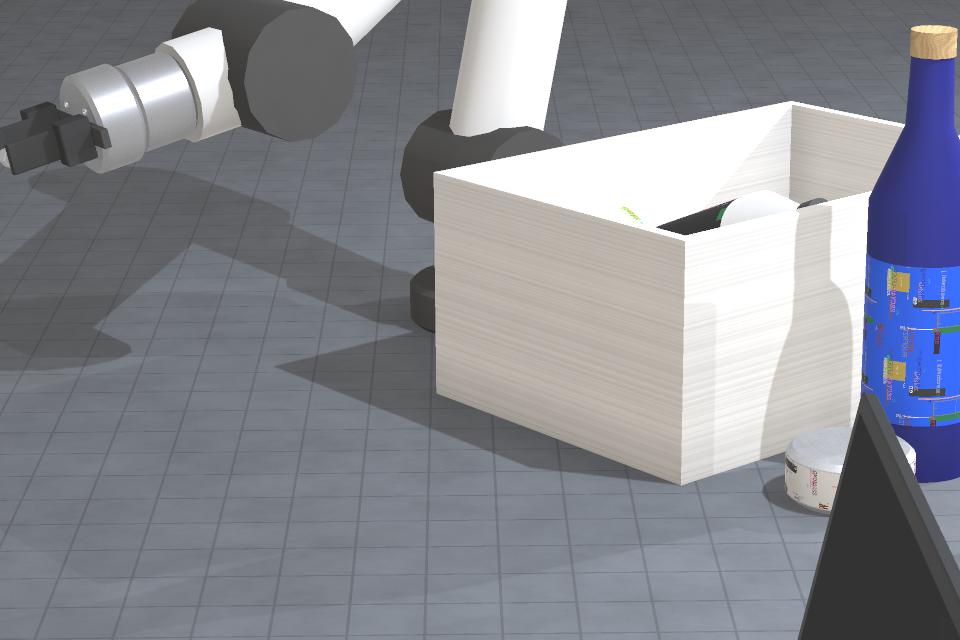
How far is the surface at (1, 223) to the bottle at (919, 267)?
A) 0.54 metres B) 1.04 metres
B
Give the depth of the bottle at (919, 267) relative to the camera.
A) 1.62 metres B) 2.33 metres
A
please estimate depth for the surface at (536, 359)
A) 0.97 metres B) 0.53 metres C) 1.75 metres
C
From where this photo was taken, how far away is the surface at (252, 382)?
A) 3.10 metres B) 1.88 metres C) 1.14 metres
B
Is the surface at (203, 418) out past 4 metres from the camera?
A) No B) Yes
A
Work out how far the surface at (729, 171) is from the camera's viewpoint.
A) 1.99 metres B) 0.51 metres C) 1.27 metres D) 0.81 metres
A
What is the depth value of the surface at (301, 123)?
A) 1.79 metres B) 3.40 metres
A
